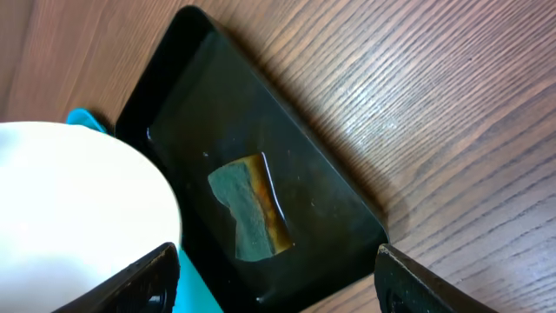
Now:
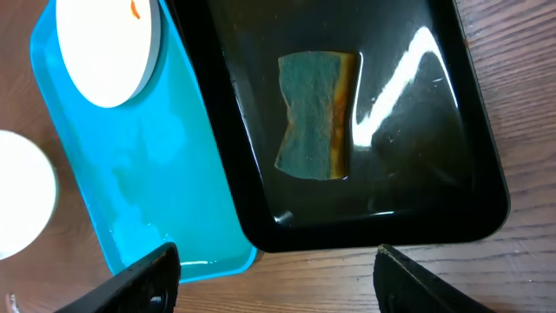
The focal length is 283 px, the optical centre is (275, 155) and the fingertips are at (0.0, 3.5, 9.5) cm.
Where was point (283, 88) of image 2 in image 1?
[219, 197]
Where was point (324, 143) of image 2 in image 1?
[261, 226]
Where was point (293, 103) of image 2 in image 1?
[230, 205]
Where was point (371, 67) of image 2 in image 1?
[272, 158]
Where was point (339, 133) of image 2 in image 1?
[270, 214]
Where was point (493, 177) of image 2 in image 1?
[379, 214]
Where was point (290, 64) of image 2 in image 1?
[216, 179]
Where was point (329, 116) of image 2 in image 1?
[257, 205]
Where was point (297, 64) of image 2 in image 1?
[220, 177]
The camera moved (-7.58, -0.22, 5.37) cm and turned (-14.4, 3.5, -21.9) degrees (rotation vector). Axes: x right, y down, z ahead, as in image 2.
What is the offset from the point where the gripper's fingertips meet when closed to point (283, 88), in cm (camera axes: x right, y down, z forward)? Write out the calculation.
Match in image 1: (219, 197)
Lens distortion: small
Without the rotation = (219, 197) rotated by (14.4, -3.5, 21.9) degrees = (203, 99)
Parallax in x = 203 - 283 = -80 px
Pixels from centre = 203 - 275 = -72 px
Depth = (focal length * move right - pixels from centre * move ahead) / parallax = (283 * (-7.58) - (-72) * 5.37) / (-80) = (-2145.14 - (-386.64)) / (-80) = -1758.5 / (-80) = 22.0 cm
Right of the camera = (x - centre x) * depth / focal length = (283 - 275) * 22.0 / 283 = 0.6 cm
Down from the camera = (y - centre y) * depth / focal length = (88 - 155) * 22.0 / 283 = -5.2 cm
Offset = (right, down, depth) - fingertips = (0.6, -5.2, 22.0) - (0.0, 3.5, 9.5) = (0.6, -8.7, 12.5) cm
Between the fingers? no
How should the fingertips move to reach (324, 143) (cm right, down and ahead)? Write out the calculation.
Match in image 1: (261, 226)
Lens distortion: small
Without the rotation = (261, 226) rotated by (14.4, -3.5, 21.9) degrees = (233, 142)
Parallax in x = 233 - 324 = -91 px
Pixels from centre = 233 - 275 = -42 px
Depth = (focal length * move right - pixels from centre * move ahead) / parallax = (283 * (-7.58) - (-42) * 5.37) / (-91) = (-2145.14 - (-225.54)) / (-91) = -1919.6 / (-91) = 21.1 cm
Right of the camera = (x - centre x) * depth / focal length = (324 - 275) * 21.1 / 283 = 3.7 cm
Down from the camera = (y - centre y) * depth / focal length = (143 - 155) * 21.1 / 283 = -0.9 cm
Offset = (right, down, depth) - fingertips = (3.7, -0.9, 21.1) - (0.0, 3.5, 9.5) = (3.7, -4.4, 11.6) cm
Between the fingers? no
